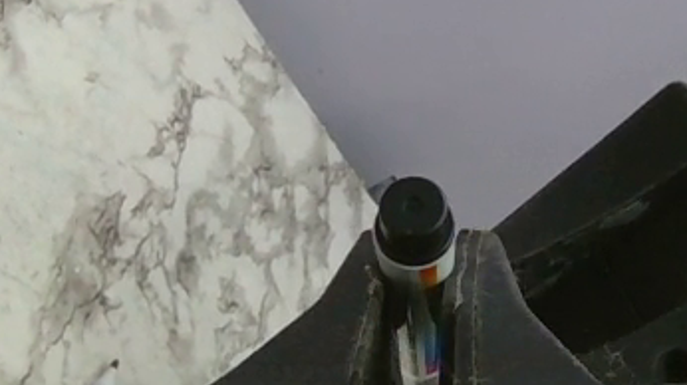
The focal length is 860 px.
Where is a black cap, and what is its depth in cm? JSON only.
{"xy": [415, 221], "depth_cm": 11.4}
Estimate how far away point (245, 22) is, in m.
0.674
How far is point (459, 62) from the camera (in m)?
0.758
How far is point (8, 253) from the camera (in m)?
0.333
